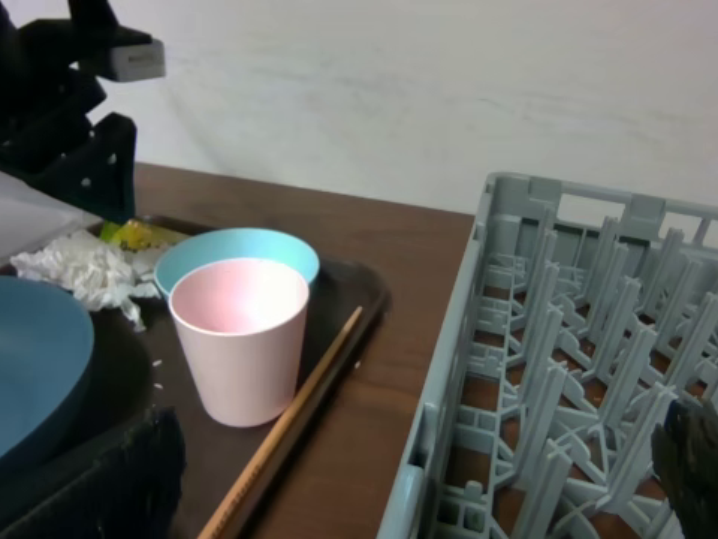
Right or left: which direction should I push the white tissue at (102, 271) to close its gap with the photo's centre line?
right

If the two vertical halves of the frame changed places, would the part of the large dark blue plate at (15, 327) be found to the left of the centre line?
no

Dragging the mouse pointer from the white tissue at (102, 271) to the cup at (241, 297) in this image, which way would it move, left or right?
right

